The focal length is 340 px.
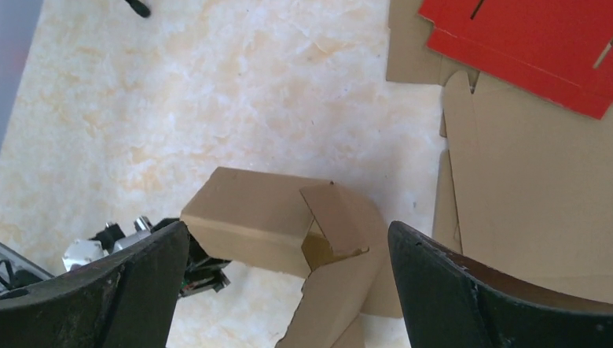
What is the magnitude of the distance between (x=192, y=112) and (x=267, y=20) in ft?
0.545

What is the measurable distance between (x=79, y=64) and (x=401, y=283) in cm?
65.4

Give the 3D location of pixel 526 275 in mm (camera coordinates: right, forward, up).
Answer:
(216, 334, -100)

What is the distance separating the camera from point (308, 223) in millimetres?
199

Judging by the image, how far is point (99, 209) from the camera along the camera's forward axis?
529 millimetres

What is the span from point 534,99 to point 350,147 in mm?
193

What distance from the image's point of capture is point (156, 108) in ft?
1.671

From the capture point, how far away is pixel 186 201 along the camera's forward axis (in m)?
0.479

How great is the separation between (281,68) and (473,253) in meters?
0.316

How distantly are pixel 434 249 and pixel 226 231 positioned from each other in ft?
0.452

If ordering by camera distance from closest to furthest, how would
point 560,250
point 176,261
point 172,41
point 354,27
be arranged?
point 176,261
point 560,250
point 354,27
point 172,41

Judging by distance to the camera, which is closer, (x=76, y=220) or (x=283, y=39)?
(x=283, y=39)

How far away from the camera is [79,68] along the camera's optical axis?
569 mm

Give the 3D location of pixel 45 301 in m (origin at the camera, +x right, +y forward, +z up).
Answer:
(-0.051, 0.063, -0.025)

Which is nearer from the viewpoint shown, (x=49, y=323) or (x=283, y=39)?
(x=49, y=323)

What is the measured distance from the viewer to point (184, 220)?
0.728 feet

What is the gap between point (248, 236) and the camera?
0.676 ft

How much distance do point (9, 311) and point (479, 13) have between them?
0.423m

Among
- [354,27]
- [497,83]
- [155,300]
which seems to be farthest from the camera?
[354,27]

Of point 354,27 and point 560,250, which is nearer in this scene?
point 560,250

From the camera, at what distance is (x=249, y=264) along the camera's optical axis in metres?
0.233

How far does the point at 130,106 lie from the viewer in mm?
526

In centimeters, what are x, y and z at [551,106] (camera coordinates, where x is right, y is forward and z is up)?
(24.2, 34.1, 6.7)
